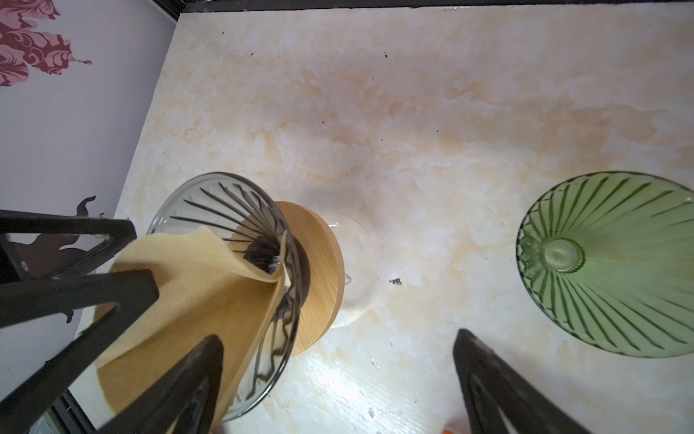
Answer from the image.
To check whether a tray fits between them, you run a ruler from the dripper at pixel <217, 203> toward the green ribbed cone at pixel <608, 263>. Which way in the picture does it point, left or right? Right.
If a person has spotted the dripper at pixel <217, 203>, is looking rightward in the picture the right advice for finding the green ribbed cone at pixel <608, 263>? Yes.
